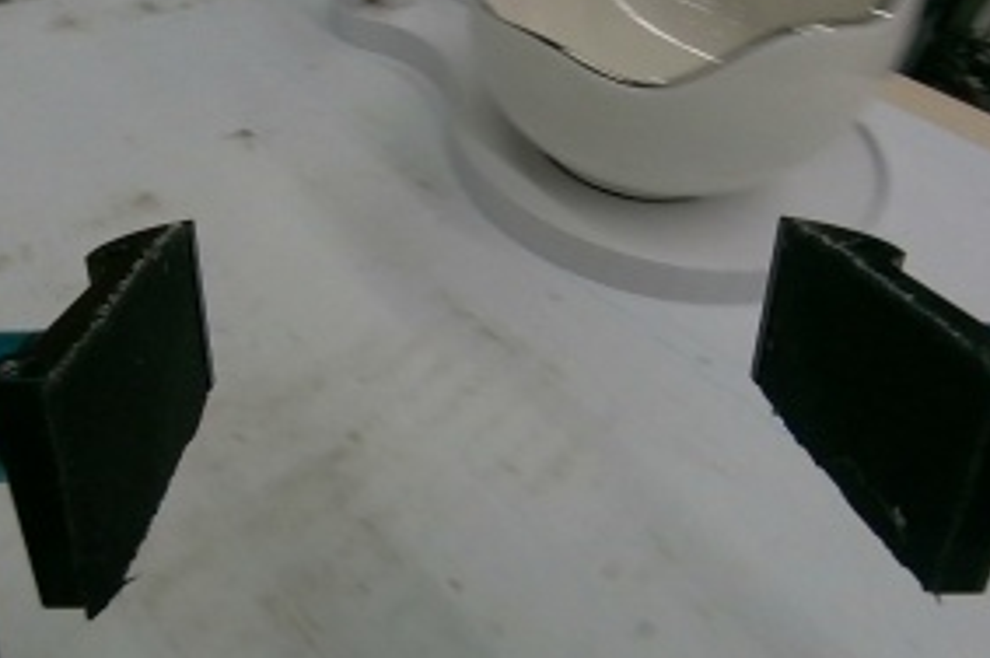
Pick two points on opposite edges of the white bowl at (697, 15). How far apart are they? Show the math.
True size ≈ 12.0 cm
Edges: (477, 43), (904, 43)
Apparent size = 904 - 477 = 427 px
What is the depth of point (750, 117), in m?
0.21
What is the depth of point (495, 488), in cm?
19.5
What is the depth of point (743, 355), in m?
0.23
